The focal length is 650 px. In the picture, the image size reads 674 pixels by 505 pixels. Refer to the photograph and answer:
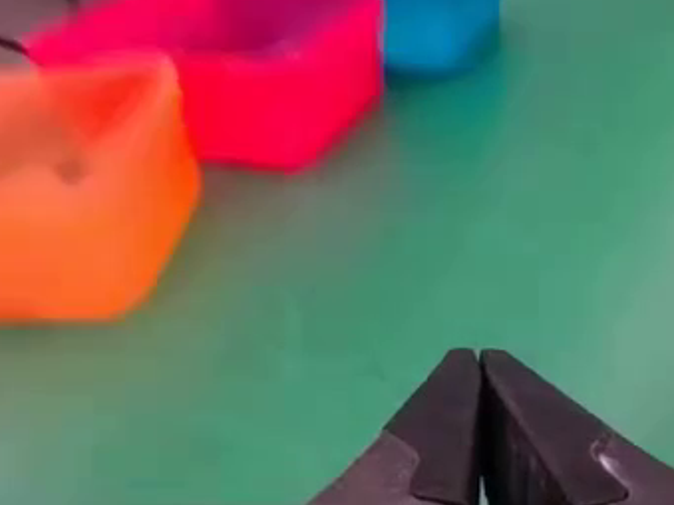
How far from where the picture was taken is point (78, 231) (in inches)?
10.42

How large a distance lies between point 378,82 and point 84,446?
277mm

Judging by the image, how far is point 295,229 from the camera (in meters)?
0.326

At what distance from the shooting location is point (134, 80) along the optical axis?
0.351 m

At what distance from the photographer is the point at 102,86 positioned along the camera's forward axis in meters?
0.357

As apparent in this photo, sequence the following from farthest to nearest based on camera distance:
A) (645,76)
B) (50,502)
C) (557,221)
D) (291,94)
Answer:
(645,76) > (291,94) > (557,221) > (50,502)

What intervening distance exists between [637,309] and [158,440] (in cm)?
18.4

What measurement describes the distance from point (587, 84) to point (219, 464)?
0.317 metres

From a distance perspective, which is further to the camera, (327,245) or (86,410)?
(327,245)

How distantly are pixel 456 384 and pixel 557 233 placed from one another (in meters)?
0.214

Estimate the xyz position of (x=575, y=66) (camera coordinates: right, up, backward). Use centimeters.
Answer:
(16.0, 12.5, -41.7)

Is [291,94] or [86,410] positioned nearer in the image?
[86,410]

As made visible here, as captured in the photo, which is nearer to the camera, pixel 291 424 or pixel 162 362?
pixel 291 424

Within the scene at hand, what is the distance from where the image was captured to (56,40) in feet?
1.321

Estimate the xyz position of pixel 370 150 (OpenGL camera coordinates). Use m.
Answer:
(0.021, 0.060, -0.377)

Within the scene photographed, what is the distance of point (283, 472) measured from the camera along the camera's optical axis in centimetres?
21.2

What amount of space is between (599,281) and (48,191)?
218 millimetres

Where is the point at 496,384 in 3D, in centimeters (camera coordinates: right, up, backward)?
(2.2, -1.8, -8.7)

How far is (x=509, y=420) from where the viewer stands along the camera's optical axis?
0.257ft

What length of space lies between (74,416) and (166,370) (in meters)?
0.036

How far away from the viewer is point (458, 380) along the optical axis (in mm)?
90

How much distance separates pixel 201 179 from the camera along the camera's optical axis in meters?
0.380

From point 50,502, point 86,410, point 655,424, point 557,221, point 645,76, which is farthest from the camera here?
point 645,76
